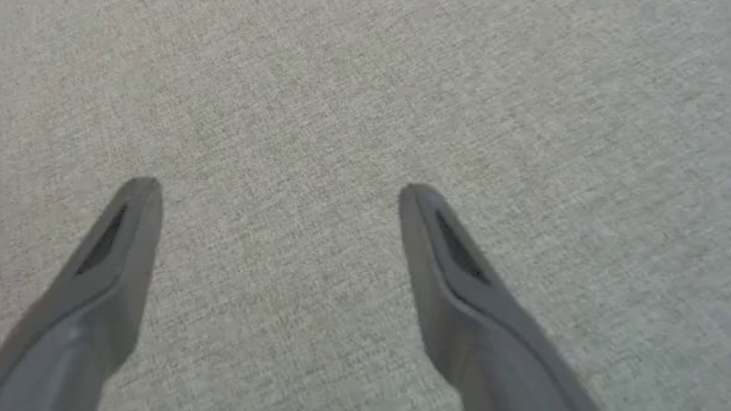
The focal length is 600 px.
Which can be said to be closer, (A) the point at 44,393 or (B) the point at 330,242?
(A) the point at 44,393

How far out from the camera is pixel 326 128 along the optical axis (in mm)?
177

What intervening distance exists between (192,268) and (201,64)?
78 millimetres

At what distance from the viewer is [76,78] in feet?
0.690

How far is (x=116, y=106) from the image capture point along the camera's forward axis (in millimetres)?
197

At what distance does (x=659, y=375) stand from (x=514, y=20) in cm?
10.5

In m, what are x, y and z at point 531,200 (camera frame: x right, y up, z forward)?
(0.039, 0.002, 0.156)

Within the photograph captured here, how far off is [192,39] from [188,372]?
0.396ft

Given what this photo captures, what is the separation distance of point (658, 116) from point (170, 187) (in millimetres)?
131

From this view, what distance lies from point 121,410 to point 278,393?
39 mm

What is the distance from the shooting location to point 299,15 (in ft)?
0.672

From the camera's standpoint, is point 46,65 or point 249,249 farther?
point 46,65

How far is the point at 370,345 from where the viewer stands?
0.473 ft

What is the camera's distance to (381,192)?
0.164 meters

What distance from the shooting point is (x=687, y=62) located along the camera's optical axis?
0.170 m

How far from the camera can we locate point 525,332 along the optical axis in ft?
0.272

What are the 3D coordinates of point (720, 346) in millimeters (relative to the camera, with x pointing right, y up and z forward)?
(70, -28, 136)

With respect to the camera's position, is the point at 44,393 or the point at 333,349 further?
the point at 333,349

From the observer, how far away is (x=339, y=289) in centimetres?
15.2

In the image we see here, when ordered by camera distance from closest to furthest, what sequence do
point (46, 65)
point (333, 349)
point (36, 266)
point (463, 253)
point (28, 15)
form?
1. point (463, 253)
2. point (333, 349)
3. point (36, 266)
4. point (46, 65)
5. point (28, 15)

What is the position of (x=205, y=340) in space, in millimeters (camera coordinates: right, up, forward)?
(-39, -34, 149)

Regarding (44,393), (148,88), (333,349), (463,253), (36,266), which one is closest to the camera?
(44,393)
